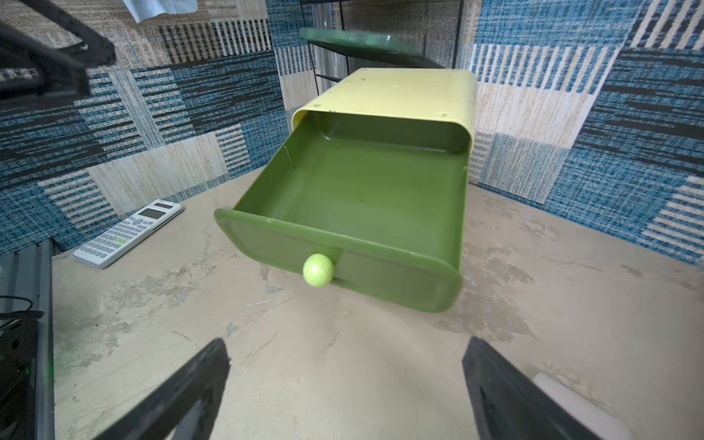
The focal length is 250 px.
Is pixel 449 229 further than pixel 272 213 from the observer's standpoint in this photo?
No

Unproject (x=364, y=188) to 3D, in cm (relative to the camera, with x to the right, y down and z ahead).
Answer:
(2.0, -3.2, 28.7)

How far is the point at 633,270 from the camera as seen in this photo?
368mm

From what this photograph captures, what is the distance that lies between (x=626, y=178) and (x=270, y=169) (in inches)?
22.17

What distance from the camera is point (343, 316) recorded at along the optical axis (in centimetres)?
33.8

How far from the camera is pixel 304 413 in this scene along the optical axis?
0.844 feet

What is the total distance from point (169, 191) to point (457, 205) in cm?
66.7

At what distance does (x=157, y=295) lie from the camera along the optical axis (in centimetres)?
37.8

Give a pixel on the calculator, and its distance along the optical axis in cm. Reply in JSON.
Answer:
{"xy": [129, 232], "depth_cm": 47.3}

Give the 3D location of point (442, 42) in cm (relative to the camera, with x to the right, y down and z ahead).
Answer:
(19.8, -34.2, 51.7)

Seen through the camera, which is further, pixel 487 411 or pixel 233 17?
pixel 233 17

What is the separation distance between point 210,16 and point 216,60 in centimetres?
7.8

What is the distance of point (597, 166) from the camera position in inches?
16.90

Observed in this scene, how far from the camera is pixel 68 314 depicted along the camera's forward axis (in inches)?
14.18

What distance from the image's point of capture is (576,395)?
0.235 meters

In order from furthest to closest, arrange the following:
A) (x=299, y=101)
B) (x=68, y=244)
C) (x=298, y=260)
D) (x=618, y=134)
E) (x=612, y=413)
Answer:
(x=299, y=101) → (x=68, y=244) → (x=618, y=134) → (x=612, y=413) → (x=298, y=260)

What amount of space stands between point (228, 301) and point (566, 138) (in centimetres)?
62.5

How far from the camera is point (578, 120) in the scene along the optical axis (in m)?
0.423
